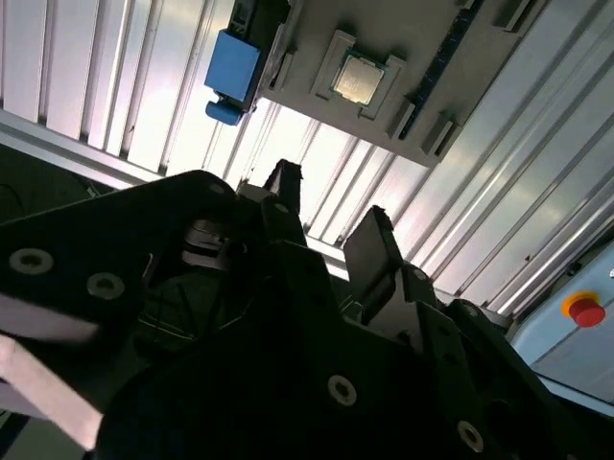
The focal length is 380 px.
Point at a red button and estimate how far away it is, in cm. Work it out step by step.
Position in the image: (587, 311)
Edges: (575, 302), (598, 324)
Span in pixels = sqrt((598 - 575)^2 + (324 - 302)^2) = 32 px
Actual span ≈ 3.0 cm
Depth = focal length * actual span / span in pixels = 380 * 3.0 / 32 = 35.6 cm
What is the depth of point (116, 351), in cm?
6.7
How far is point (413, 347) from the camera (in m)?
0.091
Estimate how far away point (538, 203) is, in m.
0.386
